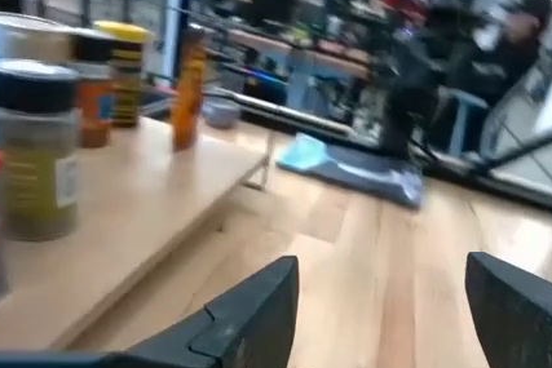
**Question:** how far in front of the tool tip is the jar @ x=31, y=84, along the approach
Give it in cm. Number only.
**Answer:** 14.8

**Question:** How far does the jar @ x=31, y=84 sit to either side of the jaws (cm)?
**Answer:** left: 18.8

